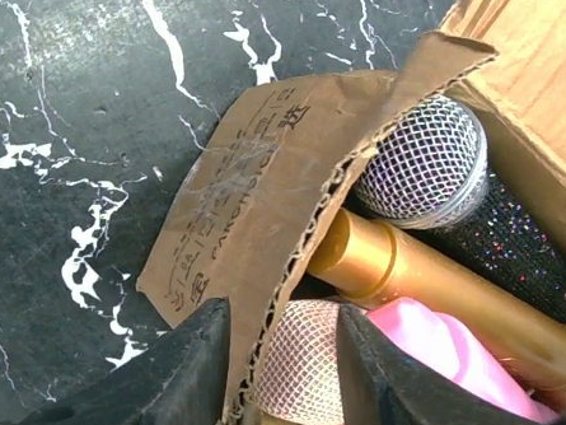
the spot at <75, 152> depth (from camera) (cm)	27.1
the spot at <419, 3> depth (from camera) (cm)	34.2
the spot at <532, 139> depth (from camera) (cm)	21.2
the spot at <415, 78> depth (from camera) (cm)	15.3
